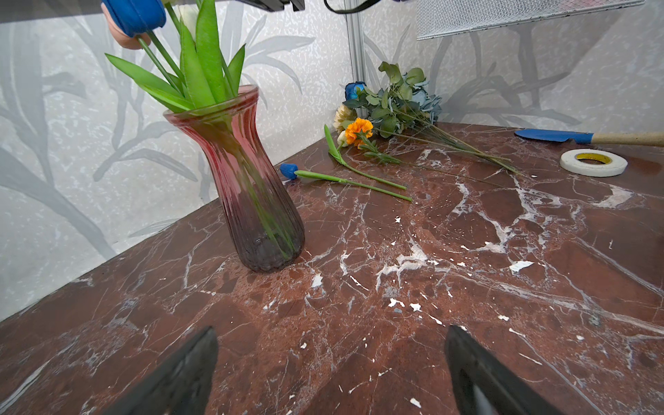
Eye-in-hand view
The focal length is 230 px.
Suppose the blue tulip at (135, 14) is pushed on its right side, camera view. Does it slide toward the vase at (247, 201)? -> no
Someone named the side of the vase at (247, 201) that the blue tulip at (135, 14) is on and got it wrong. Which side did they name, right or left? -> right
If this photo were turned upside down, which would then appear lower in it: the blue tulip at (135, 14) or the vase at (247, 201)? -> the blue tulip
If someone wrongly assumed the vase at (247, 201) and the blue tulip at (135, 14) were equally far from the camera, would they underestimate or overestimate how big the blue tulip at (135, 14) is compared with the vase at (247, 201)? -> overestimate
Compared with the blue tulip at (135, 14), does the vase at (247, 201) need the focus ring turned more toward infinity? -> yes
